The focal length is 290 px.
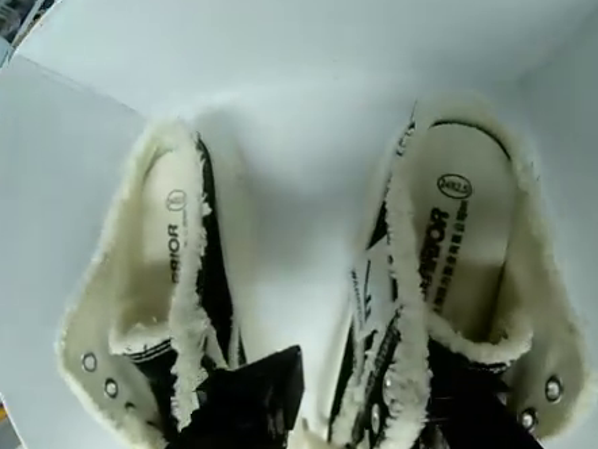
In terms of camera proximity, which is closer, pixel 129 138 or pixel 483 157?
pixel 483 157

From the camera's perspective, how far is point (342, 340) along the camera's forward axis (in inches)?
6.22

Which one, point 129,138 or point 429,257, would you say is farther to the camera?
point 129,138

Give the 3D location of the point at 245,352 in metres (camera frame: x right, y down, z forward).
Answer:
(-0.037, 0.081, 0.169)

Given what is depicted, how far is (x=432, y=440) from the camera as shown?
57 mm

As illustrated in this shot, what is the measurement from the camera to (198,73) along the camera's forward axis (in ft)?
0.51

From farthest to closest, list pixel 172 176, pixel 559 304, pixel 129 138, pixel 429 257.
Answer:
pixel 129 138
pixel 172 176
pixel 429 257
pixel 559 304

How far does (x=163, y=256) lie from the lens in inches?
6.31

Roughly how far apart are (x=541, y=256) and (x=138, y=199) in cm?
21.1

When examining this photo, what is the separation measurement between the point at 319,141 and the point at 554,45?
159mm

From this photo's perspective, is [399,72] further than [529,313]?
Yes

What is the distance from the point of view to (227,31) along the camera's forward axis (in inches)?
4.76

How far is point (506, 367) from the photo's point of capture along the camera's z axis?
2.82 inches

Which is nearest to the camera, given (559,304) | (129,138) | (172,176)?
(559,304)

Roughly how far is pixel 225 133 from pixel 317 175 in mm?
69

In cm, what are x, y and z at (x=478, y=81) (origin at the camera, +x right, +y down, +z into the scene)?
(11.5, -10.1, 14.8)

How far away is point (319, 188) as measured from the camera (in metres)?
0.17

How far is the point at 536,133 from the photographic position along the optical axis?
13.4 centimetres

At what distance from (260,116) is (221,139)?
0.03 metres

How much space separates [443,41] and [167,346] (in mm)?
200

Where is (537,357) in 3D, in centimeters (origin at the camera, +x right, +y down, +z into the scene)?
(8.8, 5.0, 7.0)

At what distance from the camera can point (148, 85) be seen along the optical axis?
6.21 inches

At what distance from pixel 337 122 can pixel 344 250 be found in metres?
0.08
